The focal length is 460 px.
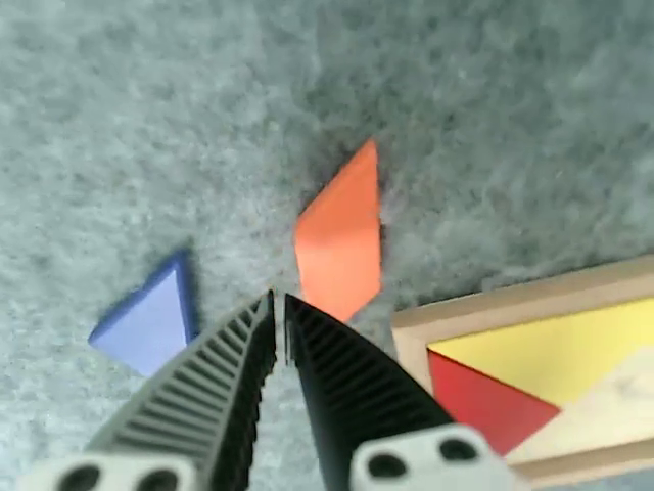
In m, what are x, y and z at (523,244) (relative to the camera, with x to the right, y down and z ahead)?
(0.065, -0.001, 0.151)

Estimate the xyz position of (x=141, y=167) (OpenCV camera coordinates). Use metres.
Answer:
(-0.052, -0.023, 0.130)

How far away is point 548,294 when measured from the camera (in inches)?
6.04

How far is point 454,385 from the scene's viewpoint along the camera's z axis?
0.568 ft

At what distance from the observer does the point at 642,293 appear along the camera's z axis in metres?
0.153

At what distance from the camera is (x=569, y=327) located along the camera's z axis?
0.526 feet

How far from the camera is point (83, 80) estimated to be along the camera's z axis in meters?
0.117

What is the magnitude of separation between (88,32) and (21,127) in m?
0.032

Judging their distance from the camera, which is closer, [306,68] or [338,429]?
[338,429]

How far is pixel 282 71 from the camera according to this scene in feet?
0.393

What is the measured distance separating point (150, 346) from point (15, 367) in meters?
0.058

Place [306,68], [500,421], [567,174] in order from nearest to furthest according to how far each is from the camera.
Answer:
[306,68]
[567,174]
[500,421]

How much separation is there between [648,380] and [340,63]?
0.572 ft

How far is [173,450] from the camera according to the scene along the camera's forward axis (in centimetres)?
7.7

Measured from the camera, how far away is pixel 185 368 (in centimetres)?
9.3

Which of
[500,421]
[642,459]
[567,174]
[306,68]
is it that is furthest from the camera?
[642,459]

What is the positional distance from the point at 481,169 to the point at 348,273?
51 millimetres

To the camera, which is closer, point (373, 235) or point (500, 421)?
point (373, 235)

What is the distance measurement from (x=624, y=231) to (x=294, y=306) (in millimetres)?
112

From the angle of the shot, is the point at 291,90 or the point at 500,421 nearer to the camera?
the point at 291,90

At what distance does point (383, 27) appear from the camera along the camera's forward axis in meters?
0.117

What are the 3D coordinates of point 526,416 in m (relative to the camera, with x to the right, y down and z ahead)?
(0.081, 0.068, 0.186)

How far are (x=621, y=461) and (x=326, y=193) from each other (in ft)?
0.625
